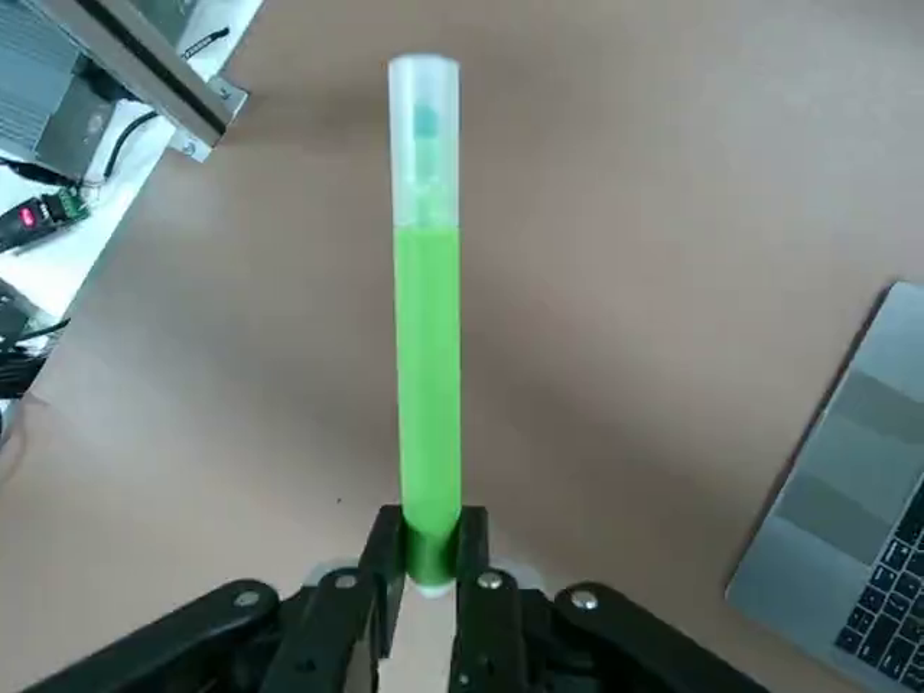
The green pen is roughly 0.6 in across.
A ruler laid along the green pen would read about 5.0 in.
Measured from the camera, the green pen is 4.6 in away.
